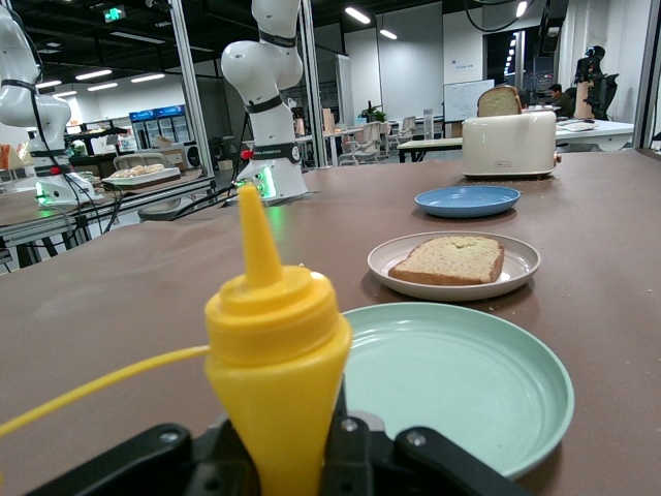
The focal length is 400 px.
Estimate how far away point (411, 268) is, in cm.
46.5
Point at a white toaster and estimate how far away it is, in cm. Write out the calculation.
Position in the image: (503, 145)
Edge pixels: (508, 115), (509, 174)
Span in pixels = sqrt((509 - 508)^2 + (174 - 115)^2) = 59 px
True span: about 14.9 cm
Depth = focal length * true span / span in pixels = 400 * 14.9 / 59 = 101.0 cm
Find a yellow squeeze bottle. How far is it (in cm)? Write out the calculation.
Position in the image: (279, 331)
Edge pixels: (208, 329), (345, 359)
Span in pixels = sqrt((345 - 208)^2 + (359 - 329)^2) = 140 px
True span: about 3.7 cm
Depth = focal length * true span / span in pixels = 400 * 3.7 / 140 = 10.6 cm
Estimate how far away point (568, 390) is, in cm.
23.4
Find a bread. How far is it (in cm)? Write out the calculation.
Position in the image: (450, 260)
Edge pixels: (402, 260), (503, 260)
Span in pixels = 503 - 402 = 101 px
True span: about 11.7 cm
Depth = focal length * true span / span in pixels = 400 * 11.7 / 101 = 46.3 cm
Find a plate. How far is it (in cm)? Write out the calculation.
Position in the image: (522, 257)
Edge pixels: (370, 266), (537, 266)
Span in pixels = 537 - 370 = 167 px
True span: about 18.9 cm
Depth = focal length * true span / span in pixels = 400 * 18.9 / 167 = 45.3 cm
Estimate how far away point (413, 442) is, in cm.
10.6
